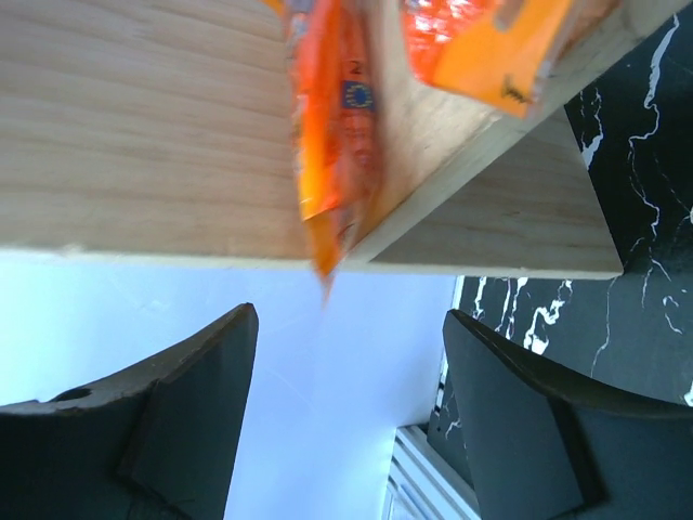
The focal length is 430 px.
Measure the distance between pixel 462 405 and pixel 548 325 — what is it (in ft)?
0.837

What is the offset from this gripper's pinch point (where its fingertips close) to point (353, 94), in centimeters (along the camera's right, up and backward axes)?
(0.3, 8.4, -1.1)

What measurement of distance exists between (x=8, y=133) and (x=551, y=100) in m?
0.184

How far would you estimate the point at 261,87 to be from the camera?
21.4 centimetres

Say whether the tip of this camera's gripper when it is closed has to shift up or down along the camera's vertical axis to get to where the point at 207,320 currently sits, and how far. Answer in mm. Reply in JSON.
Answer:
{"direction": "down", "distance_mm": 34}

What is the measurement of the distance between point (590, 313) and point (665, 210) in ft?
0.283

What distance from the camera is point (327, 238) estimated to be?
13.8cm

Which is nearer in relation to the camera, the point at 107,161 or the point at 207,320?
the point at 107,161

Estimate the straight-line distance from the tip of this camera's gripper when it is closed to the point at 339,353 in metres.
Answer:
0.338

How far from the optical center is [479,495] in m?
0.108

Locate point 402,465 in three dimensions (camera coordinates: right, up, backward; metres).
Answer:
(0.065, -0.252, -0.530)

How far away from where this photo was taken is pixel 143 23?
198 millimetres

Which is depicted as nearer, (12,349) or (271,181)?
(271,181)

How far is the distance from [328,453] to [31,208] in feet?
1.446

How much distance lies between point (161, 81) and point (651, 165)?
11.67 inches

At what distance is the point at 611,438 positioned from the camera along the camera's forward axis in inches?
2.03

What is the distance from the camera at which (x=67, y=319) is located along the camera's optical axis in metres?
0.358

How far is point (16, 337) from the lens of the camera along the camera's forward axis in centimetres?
34.5

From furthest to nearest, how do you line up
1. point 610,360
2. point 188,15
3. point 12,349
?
point 12,349 → point 610,360 → point 188,15

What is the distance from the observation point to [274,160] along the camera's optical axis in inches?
7.89

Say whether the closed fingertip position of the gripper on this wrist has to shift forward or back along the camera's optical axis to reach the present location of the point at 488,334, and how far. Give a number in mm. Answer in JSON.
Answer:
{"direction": "back", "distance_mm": 36}

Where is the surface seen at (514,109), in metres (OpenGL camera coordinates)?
(0.031, 0.030, -0.081)

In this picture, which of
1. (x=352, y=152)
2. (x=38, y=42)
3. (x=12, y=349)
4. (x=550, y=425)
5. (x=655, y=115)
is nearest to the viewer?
(x=550, y=425)

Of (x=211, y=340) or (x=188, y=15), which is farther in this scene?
(x=188, y=15)

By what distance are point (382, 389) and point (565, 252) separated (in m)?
0.308

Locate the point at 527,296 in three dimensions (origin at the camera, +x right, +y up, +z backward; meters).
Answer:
(0.152, -0.027, -0.363)

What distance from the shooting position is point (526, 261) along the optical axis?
9.85 inches
